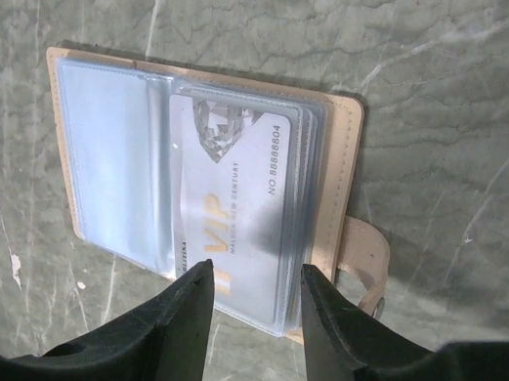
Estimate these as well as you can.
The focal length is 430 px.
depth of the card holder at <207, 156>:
162mm.
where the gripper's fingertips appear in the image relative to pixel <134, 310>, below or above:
Above.
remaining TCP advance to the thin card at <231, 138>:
39mm.
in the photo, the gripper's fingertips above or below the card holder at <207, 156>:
Below.
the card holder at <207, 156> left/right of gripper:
Left.
